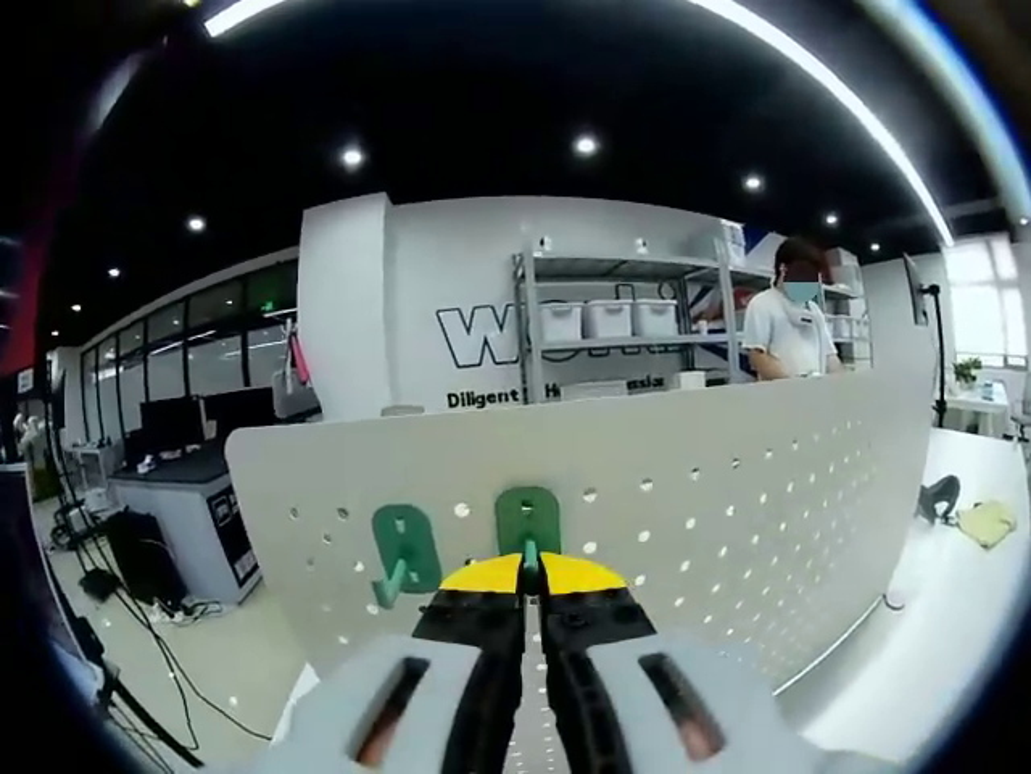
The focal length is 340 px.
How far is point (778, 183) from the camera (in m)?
2.182
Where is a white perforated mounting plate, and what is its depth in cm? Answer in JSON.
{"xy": [757, 484], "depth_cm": 14.5}
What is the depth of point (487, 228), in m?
2.477
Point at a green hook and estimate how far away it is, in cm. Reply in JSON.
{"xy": [527, 521], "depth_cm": 12.6}
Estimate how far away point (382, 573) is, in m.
0.124
